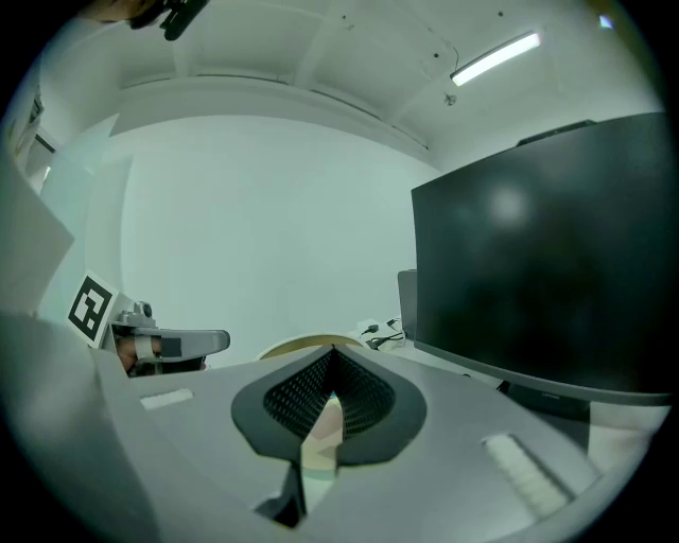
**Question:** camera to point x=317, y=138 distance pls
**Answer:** 134.2 cm.

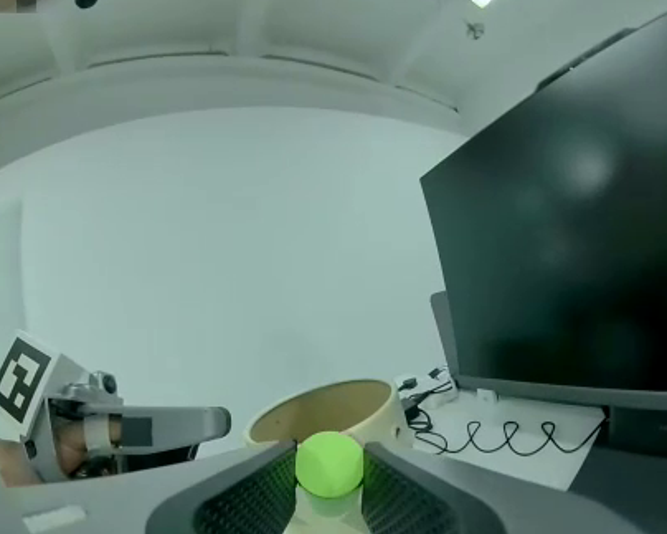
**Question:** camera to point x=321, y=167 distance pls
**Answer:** 162.3 cm.

